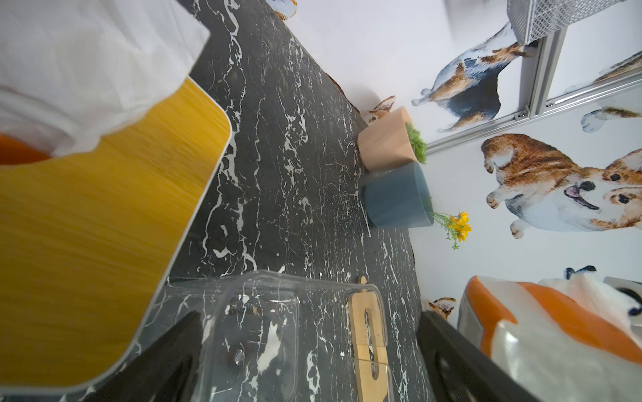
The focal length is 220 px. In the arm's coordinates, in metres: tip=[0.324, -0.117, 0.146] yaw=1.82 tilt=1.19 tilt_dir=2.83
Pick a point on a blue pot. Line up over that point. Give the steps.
Blue pot: at (398, 203)
Spot straight below the gripper: (170, 317)
Error right in the picture ≈ 0.360 m
Error up in the picture ≈ 0.188 m
Picture right, in the arm's axes = (cos(yaw), sin(yaw)) = (cos(1.82), sin(1.82)) = (-0.247, 0.969)
Picture up, in the arm's axes = (-sin(yaw), cos(yaw)) = (-0.969, -0.247)
Move = error right × picture right + error up × picture up = 0.360 × (-0.247, 0.969) + 0.188 × (-0.969, -0.247) = (-0.271, 0.302) m
Goal = tip + move = (0.324, -0.117) + (-0.271, 0.302) = (0.053, 0.185) m
Length of the move = √((-0.271)² + 0.302²) = 0.406 m
Lined up already (within 0.02 m)? 0.406 ≥ 0.02, so no
